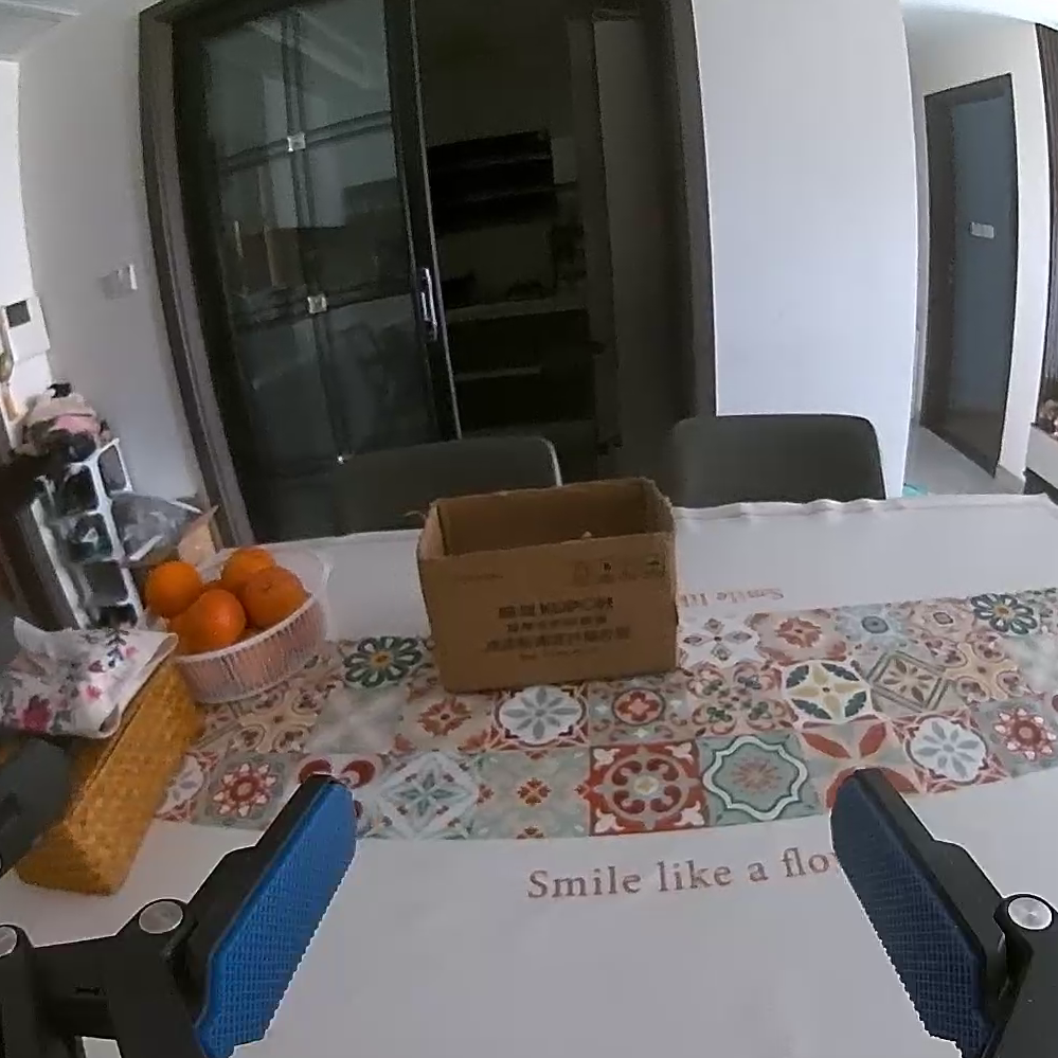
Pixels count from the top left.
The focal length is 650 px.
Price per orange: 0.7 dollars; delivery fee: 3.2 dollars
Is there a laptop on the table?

No

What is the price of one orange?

0.7 dollars

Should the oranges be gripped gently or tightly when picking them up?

Gently

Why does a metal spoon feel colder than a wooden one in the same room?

Metal conducts heat away from your hand faster than wood does.

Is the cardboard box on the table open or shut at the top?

Open at the top

For a two-finger grasp, how wide is the cardboard box at (549, 593)?

The cardboard box at (549, 593): about 9.0 inches.

